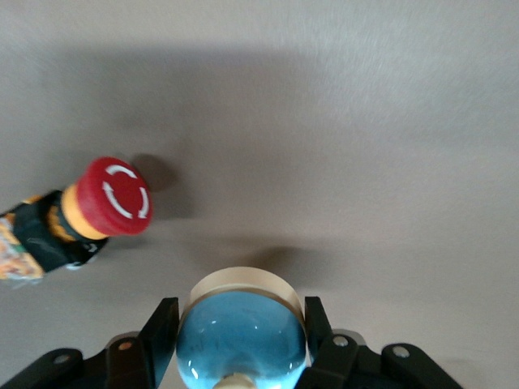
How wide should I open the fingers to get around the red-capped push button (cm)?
3.4 cm

